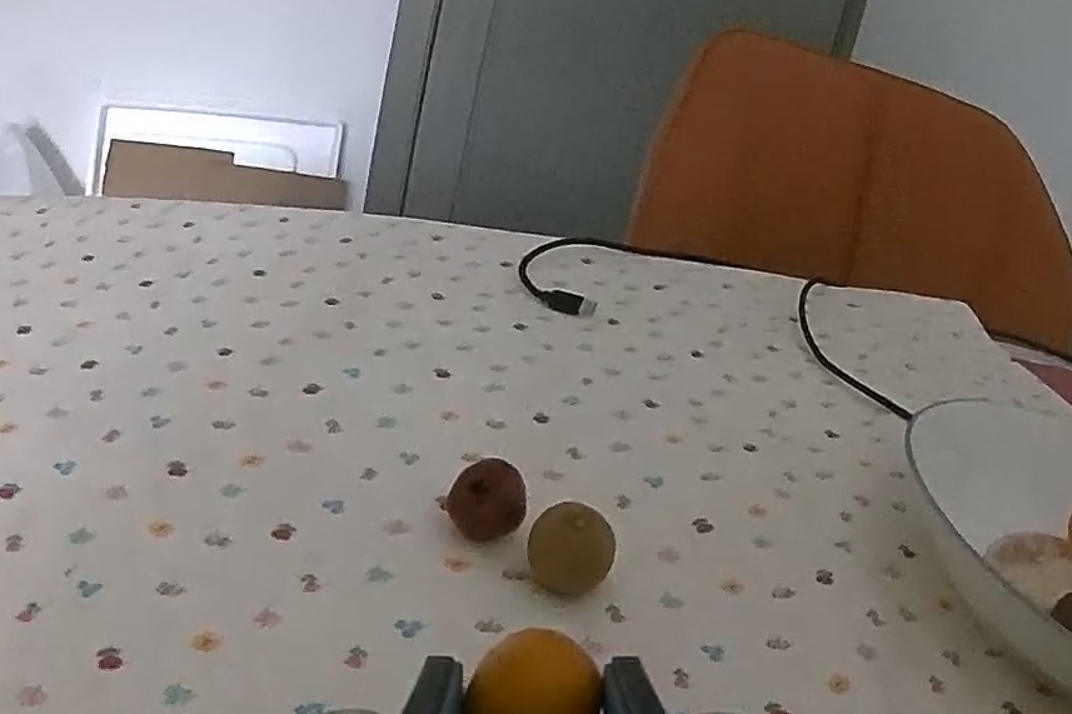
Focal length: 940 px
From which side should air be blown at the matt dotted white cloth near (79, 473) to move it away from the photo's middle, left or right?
right
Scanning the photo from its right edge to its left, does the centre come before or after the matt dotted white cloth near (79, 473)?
before
